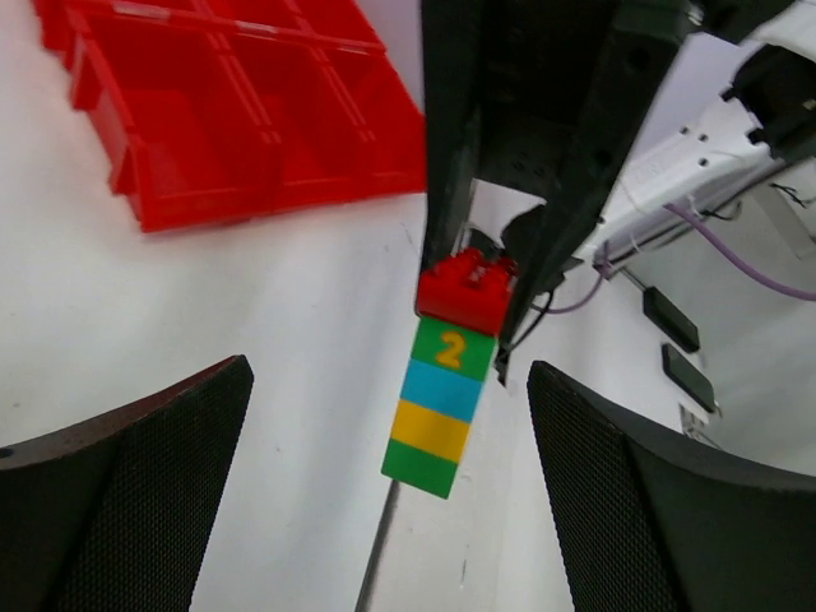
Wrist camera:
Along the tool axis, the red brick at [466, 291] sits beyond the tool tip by four centimetres.
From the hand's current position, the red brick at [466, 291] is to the right.
